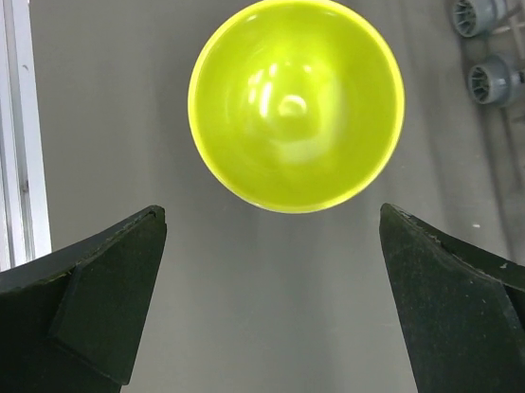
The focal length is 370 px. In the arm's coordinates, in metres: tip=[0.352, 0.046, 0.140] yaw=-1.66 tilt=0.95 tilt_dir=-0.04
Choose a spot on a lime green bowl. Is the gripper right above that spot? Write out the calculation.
Lime green bowl: at (296, 97)
Going straight down, the gripper lands at: (279, 208)
Gap right in the picture ≈ 0.009 m
Gap up in the picture ≈ 0.070 m
Picture right, in the arm's axes = (cos(yaw), sin(yaw)) = (cos(-1.66), sin(-1.66)) = (-0.089, -0.996)
Picture up, in the arm's axes = (-sin(yaw), cos(yaw)) = (0.996, -0.089)
Move = gap right * picture right + gap up * picture up = 0.009 * (-0.089, -0.996) + 0.070 * (0.996, -0.089) = (0.069, -0.015) m
Target = tip + move = (0.352, 0.046) + (0.069, -0.015) = (0.421, 0.031) m
Length of the move = sqrt(0.069^2 + (-0.015)^2) = 0.071 m
Lined up (within 0.02 m)? 0.071 >= 0.02, so no
